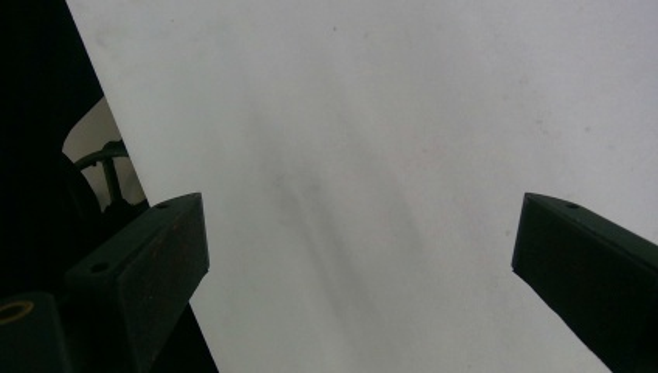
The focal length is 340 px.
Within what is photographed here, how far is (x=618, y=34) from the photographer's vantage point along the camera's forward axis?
166 mm

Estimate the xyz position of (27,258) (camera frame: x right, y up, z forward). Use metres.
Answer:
(-0.253, -0.060, 0.282)

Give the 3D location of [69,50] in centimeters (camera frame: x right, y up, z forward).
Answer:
(-25.5, 13.5, 33.0)

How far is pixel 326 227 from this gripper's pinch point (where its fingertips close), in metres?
0.06

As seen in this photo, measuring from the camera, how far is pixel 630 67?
0.17m

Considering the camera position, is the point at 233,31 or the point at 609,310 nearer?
the point at 609,310

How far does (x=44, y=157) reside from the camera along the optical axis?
12.69 inches

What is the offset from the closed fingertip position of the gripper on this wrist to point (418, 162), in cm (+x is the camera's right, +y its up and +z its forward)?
(3.7, 2.1, 5.9)

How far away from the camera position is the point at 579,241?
76mm

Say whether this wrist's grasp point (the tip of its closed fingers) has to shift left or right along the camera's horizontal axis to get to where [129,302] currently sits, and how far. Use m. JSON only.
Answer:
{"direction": "left", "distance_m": 0.044}

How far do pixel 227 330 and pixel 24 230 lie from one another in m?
0.24

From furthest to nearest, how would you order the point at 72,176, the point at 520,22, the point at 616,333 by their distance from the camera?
the point at 72,176, the point at 520,22, the point at 616,333

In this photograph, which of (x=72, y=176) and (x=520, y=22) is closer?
(x=520, y=22)

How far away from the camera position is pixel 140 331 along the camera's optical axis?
0.06 meters

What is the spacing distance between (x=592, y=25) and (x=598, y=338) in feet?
0.54

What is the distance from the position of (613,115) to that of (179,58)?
8.79 inches

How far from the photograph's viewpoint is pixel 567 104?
0.550 ft

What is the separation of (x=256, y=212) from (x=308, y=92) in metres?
0.07

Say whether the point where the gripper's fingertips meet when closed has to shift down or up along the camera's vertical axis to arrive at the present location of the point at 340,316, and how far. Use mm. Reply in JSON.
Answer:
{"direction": "down", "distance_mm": 59}

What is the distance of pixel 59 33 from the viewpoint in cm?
31.4

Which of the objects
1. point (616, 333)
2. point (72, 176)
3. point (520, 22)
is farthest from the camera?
point (72, 176)

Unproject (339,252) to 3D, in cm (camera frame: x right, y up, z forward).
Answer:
(0.6, -3.4, 17.4)

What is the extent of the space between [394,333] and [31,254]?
1.021ft

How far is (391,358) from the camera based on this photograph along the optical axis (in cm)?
17.3

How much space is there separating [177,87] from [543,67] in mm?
188

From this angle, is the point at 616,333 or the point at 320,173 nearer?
the point at 616,333

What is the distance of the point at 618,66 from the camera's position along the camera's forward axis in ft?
0.55
